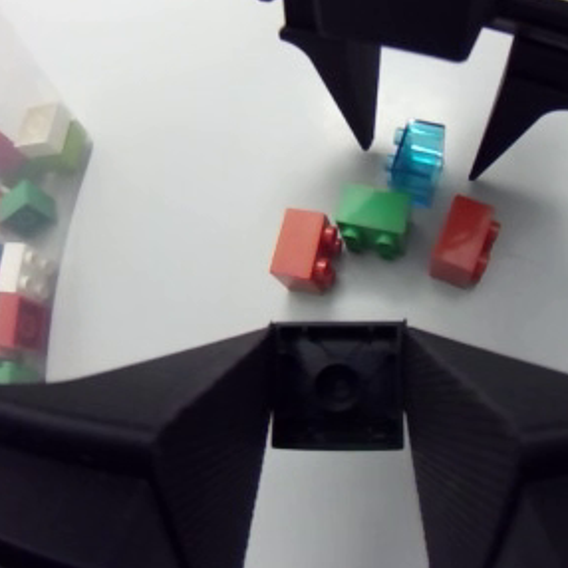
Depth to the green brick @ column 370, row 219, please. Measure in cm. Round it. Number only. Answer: 20
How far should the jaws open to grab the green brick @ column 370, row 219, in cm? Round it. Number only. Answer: 3
